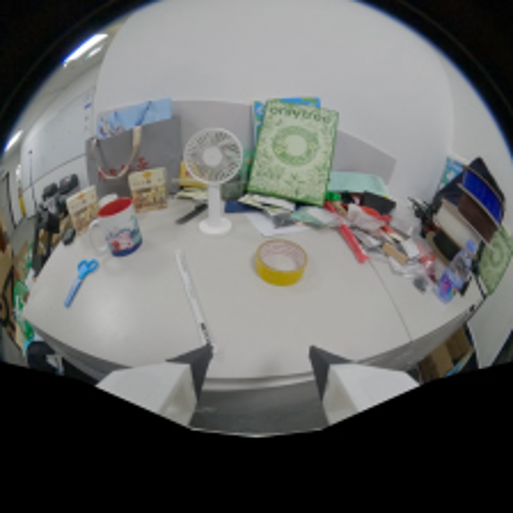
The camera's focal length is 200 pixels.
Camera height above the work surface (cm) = 23.2
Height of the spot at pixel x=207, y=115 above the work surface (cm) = 24.5
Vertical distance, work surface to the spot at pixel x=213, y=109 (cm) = 26.5
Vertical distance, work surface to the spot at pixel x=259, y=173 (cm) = 8.5
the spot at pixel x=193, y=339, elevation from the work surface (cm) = 0.0
